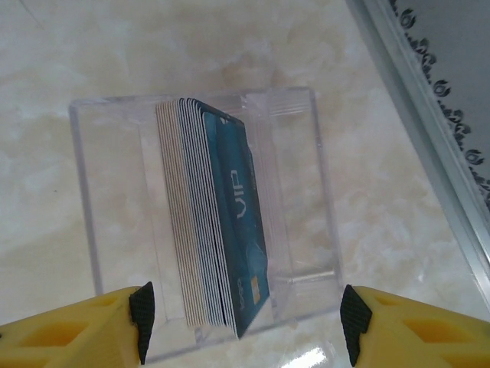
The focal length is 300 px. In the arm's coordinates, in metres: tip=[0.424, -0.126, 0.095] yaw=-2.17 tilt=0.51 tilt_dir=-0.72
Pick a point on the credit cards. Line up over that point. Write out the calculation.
Credit cards: pixel (218, 222)
Spot straight below the gripper: (243, 284)
Error right in the image ≈ -0.009 m
Error up in the image ≈ 0.023 m
Image right, in the arm's axes = (cos(yaw), sin(yaw)) = (cos(-2.17), sin(-2.17)) = (-0.564, -0.826)
Image up, in the arm's axes = (-sin(yaw), cos(yaw)) = (0.826, -0.564)
Move = error right × image right + error up × image up = -0.009 × (-0.564, -0.826) + 0.023 × (0.826, -0.564) = (0.024, -0.006) m
Goal = tip + move = (0.424, -0.126) + (0.024, -0.006) = (0.448, -0.132) m
Length of the move = √(0.024² + (-0.006)²) = 0.025 m
Lined up to begin with (within 0.02 m)? 0.025 ≥ 0.02, so no
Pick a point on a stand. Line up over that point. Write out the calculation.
Stand: pixel (115, 199)
Spot straight below the gripper: (243, 284)
Error right in the image ≈ -0.069 m
Error up in the image ≈ 0.033 m
Image right, in the arm's axes = (cos(yaw), sin(yaw)) = (cos(-2.17), sin(-2.17)) = (-0.564, -0.826)
Image up, in the arm's axes = (-sin(yaw), cos(yaw)) = (0.826, -0.564)
Move = error right × image right + error up × image up = -0.069 × (-0.564, -0.826) + 0.033 × (0.826, -0.564) = (0.066, 0.038) m
Goal = tip + move = (0.424, -0.126) + (0.066, 0.038) = (0.490, -0.088) m
Length of the move = √(0.066² + 0.038²) = 0.076 m
Lined up to begin with (within 0.02 m)? 0.076 ≥ 0.02, so no
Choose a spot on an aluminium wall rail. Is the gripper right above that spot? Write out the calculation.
Aluminium wall rail: pixel (429, 129)
Spot straight below the gripper: (243, 284)
Error right in the image ≈ 0.158 m
Error up in the image ≈ 0.089 m
Image right, in the arm's axes = (cos(yaw), sin(yaw)) = (cos(-2.17), sin(-2.17)) = (-0.564, -0.826)
Image up, in the arm's axes = (-sin(yaw), cos(yaw)) = (0.826, -0.564)
Move = error right × image right + error up × image up = 0.158 × (-0.564, -0.826) + 0.089 × (0.826, -0.564) = (-0.016, -0.181) m
Goal = tip + move = (0.424, -0.126) + (-0.016, -0.181) = (0.408, -0.307) m
Length of the move = √((-0.016)² + (-0.181)²) = 0.182 m
Lined up (within 0.02 m)? 0.182 ≥ 0.02, so no
